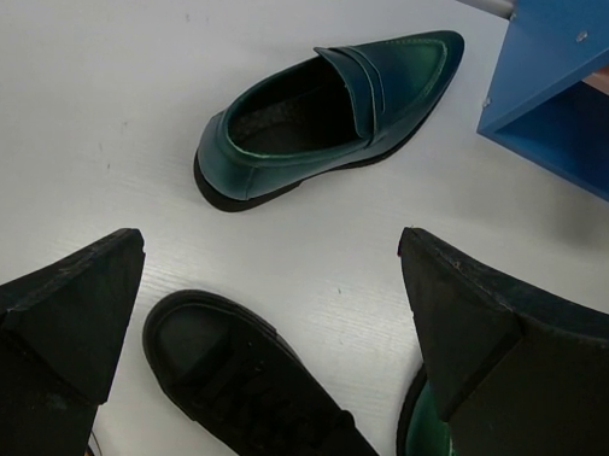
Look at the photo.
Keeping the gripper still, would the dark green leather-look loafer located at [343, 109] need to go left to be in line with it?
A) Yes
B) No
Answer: A)
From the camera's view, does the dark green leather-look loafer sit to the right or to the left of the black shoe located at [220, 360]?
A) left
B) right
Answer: B)
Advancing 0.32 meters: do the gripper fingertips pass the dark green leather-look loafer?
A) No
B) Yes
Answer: B)
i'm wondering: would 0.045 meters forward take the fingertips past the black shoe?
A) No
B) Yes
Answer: B)
